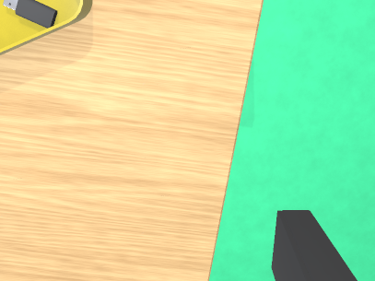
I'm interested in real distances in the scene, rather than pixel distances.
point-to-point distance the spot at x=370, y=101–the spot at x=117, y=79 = 99.1 cm
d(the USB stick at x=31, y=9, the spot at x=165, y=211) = 23.9 cm
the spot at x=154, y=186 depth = 39.1 cm
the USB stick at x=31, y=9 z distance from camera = 31.6 cm
